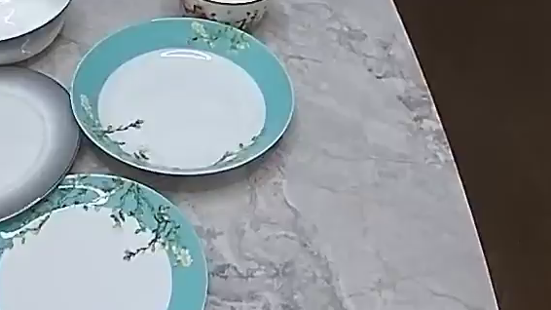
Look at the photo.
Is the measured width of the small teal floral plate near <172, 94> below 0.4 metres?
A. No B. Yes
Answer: B
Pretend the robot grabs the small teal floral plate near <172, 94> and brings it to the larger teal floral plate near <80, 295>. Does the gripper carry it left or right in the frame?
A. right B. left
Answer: B
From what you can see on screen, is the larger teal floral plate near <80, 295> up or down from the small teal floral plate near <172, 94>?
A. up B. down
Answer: B
